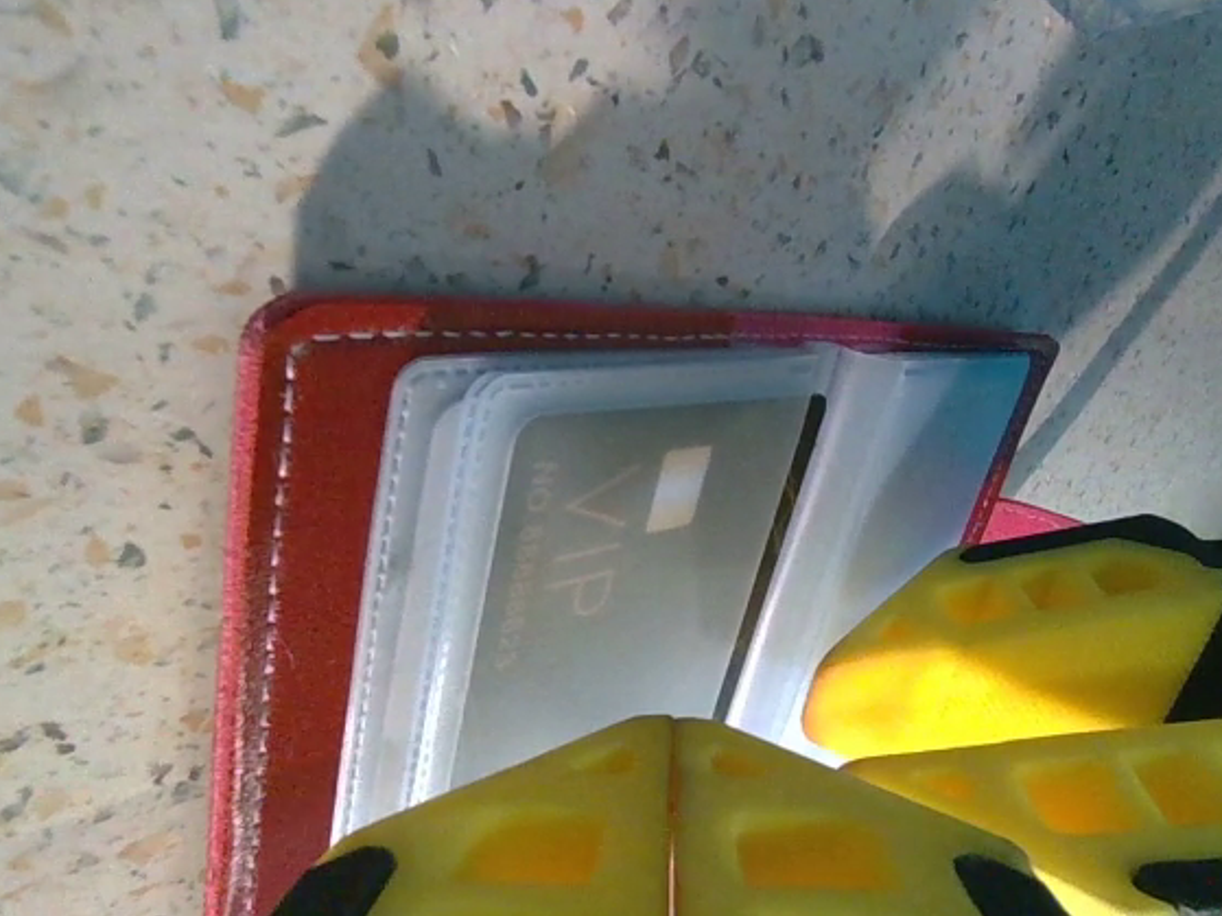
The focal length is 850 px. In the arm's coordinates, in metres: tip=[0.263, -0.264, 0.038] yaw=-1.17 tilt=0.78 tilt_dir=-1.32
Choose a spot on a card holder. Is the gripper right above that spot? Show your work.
Card holder: pixel (313, 584)
Spot straight below the gripper: (571, 675)
Gap right in the image ≈ -0.025 m
Gap up in the image ≈ 0.028 m
Image right, in the arm's axes = (cos(yaw), sin(yaw)) = (cos(-1.17), sin(-1.17)) = (0.390, -0.921)
Image up, in the arm's axes = (-sin(yaw), cos(yaw)) = (0.921, 0.390)
Move = gap right × image right + gap up × image up = -0.025 × (0.390, -0.921) + 0.028 × (0.921, 0.390) = (0.016, 0.034) m
Goal = tip + move = (0.263, -0.264) + (0.016, 0.034) = (0.279, -0.230) m
Distance to move = √(0.016² + 0.034²) = 0.038 m
Lined up (within 0.02 m)? 0.038 ≥ 0.02, so no
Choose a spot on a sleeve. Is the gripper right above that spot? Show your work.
Sleeve: pixel (617, 552)
Spot straight below the gripper: (571, 675)
Gap right in the image ≈ 0.008 m
Gap up in the image ≈ 0.015 m
Image right, in the arm's axes = (cos(yaw), sin(yaw)) = (cos(-1.17), sin(-1.17)) = (0.390, -0.921)
Image up, in the arm's axes = (-sin(yaw), cos(yaw)) = (0.921, 0.390)
Move = gap right × image right + gap up × image up = 0.008 × (0.390, -0.921) + 0.015 × (0.921, 0.390) = (0.017, -0.002) m
Goal = tip + move = (0.263, -0.264) + (0.017, -0.002) = (0.280, -0.266) m
Distance to move = √(0.017² + (-0.002)²) = 0.017 m
Lined up (within 0.02 m)? 0.017 < 0.02, so yes
